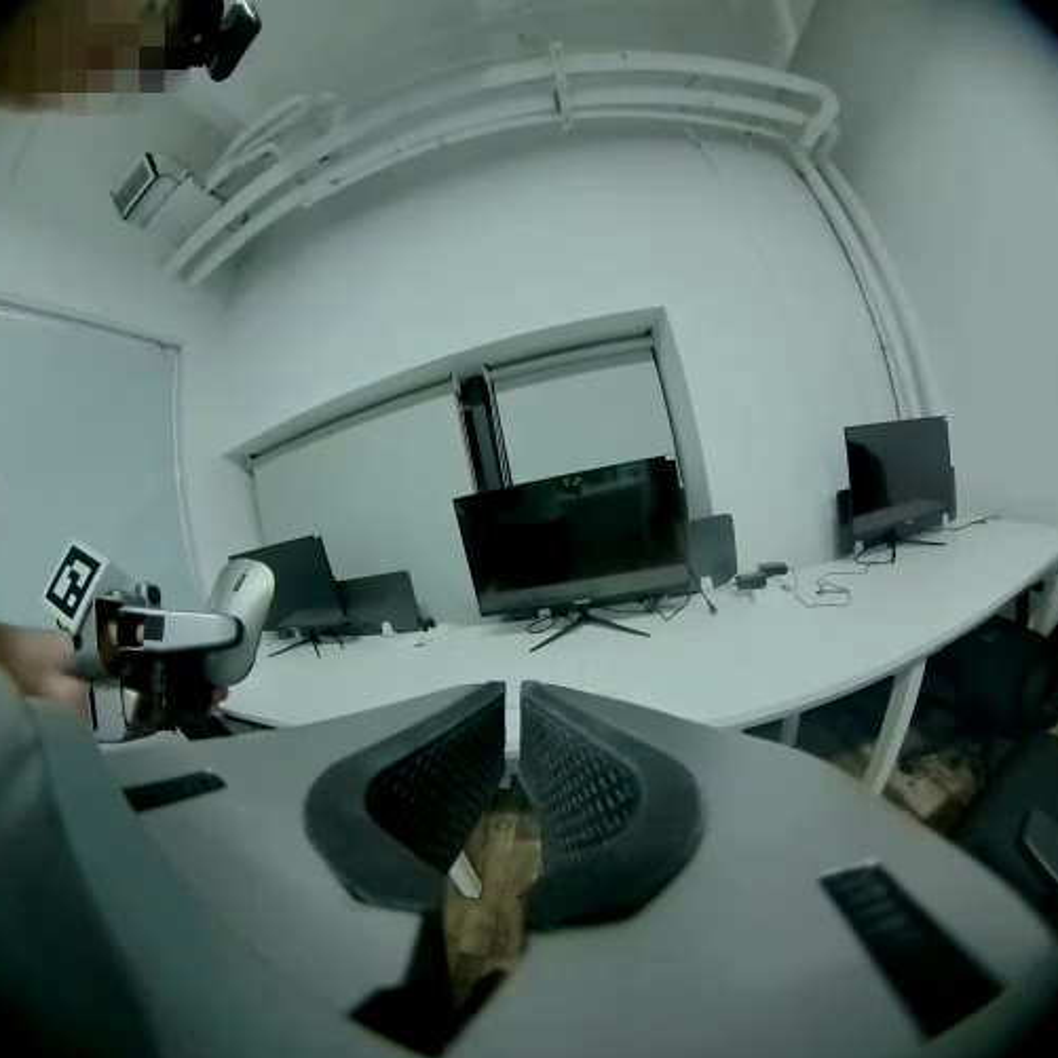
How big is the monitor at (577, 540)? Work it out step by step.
Physical size ≈ 59.7 cm
Endpoints: (468, 559), (682, 523)
Apparent size = sqrt((682 - 468)^2 + (559 - 523)^2) = 217 px
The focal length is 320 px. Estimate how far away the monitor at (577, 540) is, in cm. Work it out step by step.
Distance from the camera = focal length * physical size / apparent size = 320 * 59.7 / 217 = 88.0 cm
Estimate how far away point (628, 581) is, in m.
0.845
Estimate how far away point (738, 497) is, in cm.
98.5
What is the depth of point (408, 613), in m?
1.176
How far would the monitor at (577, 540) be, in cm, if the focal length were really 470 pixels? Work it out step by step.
Distance from the camera = focal length * physical size / apparent size = 470 * 59.7 / 217 = 129.3 cm
